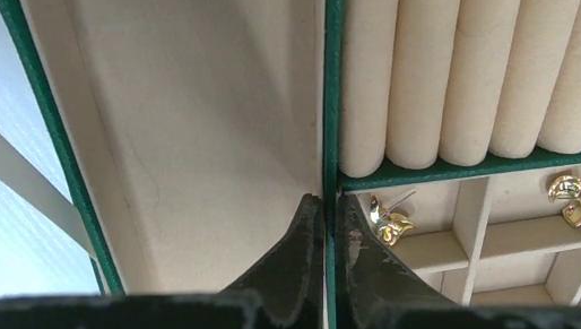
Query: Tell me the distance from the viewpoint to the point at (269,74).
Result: Approx. 132 mm.
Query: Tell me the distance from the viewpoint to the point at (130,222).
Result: Approx. 153 mm.
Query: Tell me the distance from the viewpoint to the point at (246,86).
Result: Approx. 133 mm.
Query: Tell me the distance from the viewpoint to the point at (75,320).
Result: Approx. 35 mm.
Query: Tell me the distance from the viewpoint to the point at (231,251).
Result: Approx. 165 mm.
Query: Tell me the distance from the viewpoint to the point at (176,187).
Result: Approx. 149 mm.
